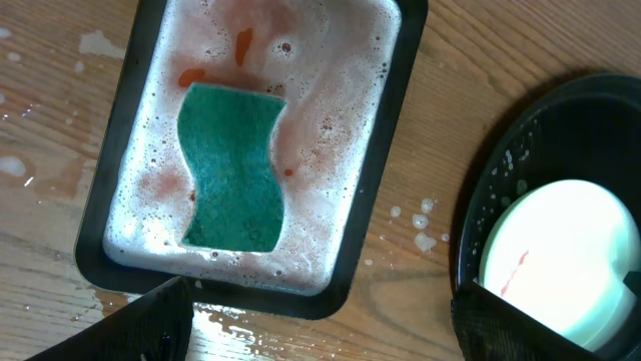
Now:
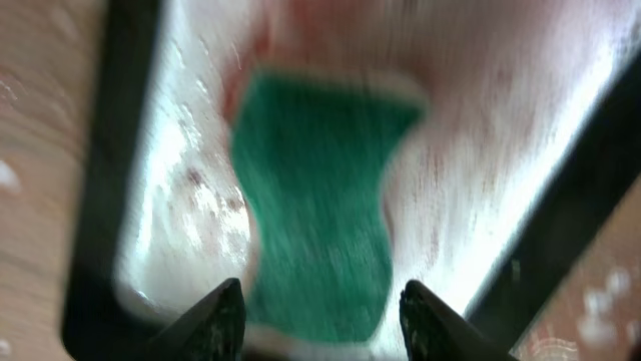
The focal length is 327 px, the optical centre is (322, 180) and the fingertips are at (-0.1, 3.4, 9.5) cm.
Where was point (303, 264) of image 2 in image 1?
[226, 199]
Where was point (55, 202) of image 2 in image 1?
[54, 184]
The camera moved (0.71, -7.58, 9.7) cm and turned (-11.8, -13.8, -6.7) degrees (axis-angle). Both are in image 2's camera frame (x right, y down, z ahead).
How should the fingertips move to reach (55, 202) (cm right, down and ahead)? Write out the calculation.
Same point in image 1: (54, 184)
Lens distortion: small
With the camera's turn undone = (54, 184) rotated by (11.8, 13.8, 6.7) degrees = (166, 96)
Disparity in x = 166 - 55 = 111 px
Pixels from centre = 166 - 322 = -156 px
Depth = (focal length * move right - pixels from centre * move ahead) / disparity = (327 * 0.71 - (-156) * 9.7) / 111 = (232.17 - (-1513.2)) / 111 = 1745.37 / 111 = 15.7 cm
Right of the camera ~ -13.0 cm
Down from the camera ~ 1.0 cm
From the fingertips = (right, down, depth) - fingertips = (-13.0, 1.0, 15.7) - (-0.1, 3.4, 9.5) = (-12.9, -2.4, 6.2) cm
Would the fingertips close on that exact spot? no
